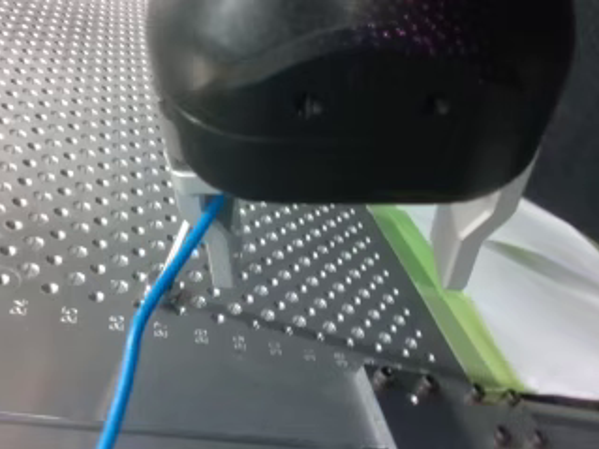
How far off is the spot at pixel [173, 416] from whoever took this picture?
(a) 228 millimeters
(b) 159 millimeters
(c) 78 millimeters
(d) 111 millimeters
a
For my depth test, please say which of the spot at pixel [113, 87] and the spot at pixel [547, 216] is the farther object.
(a) the spot at pixel [113, 87]
(b) the spot at pixel [547, 216]
b
Could you tell me how far apart the spot at pixel [547, 216] and the spot at pixel [359, 333] really are?
(a) 119 millimeters
(b) 259 millimeters
(c) 562 millimeters
(d) 55 millimeters
c
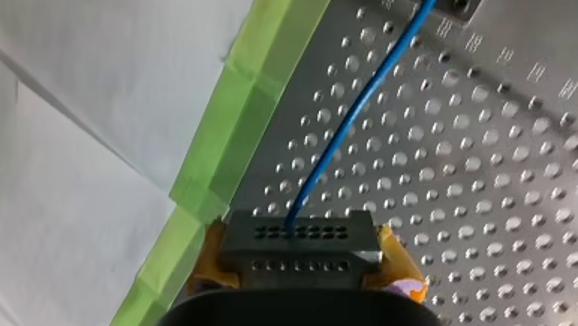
How far off is the spot at pixel [138, 145] from whoever took this picture?
(a) 375 millimeters
(b) 547 millimeters
a
For my depth test, please say which of the spot at pixel [439, 260] and the spot at pixel [354, 238] is the farther object.
(a) the spot at pixel [439, 260]
(b) the spot at pixel [354, 238]
a
Could you tell me how far apart the spot at pixel [282, 260] and the spot at pixel [138, 145] really are?
(a) 73 millimeters
(b) 37 millimeters
(c) 286 millimeters
(d) 145 millimeters
c
